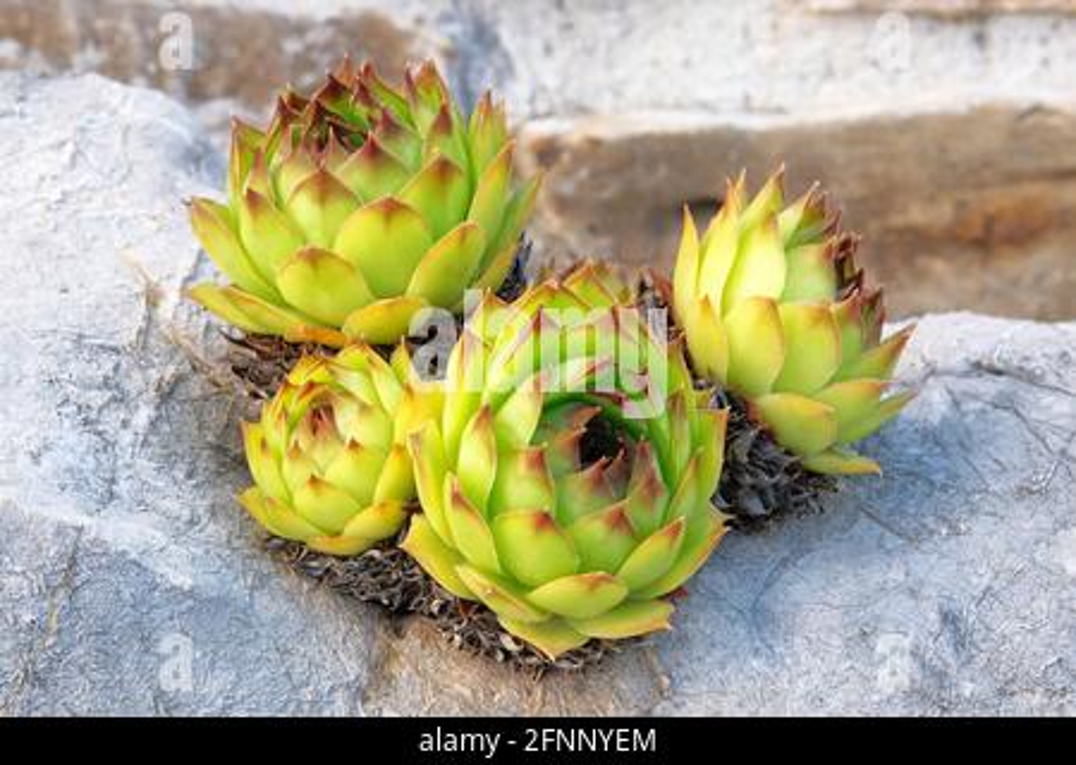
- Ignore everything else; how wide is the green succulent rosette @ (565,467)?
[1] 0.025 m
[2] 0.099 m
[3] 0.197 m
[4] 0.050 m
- [4]
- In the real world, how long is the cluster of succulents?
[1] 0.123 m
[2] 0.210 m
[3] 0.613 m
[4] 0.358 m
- [1]
